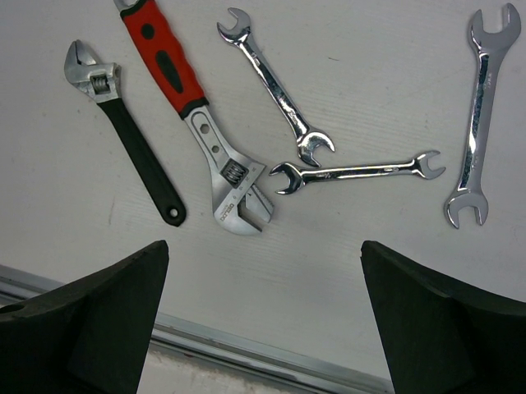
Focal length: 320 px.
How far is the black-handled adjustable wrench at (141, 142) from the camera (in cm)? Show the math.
True size ≈ 17.6 cm
Edge pixels: (72, 42), (183, 204)
Size in pixels = sqrt((183 - 72)^2 + (204 - 42)^2) = 196 px
Depth = focal length * true size / size in pixels = 320 * 17.6 / 196 = 28.7 cm
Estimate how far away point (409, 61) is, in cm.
27.0
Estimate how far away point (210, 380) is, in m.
0.312
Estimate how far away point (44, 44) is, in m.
0.300
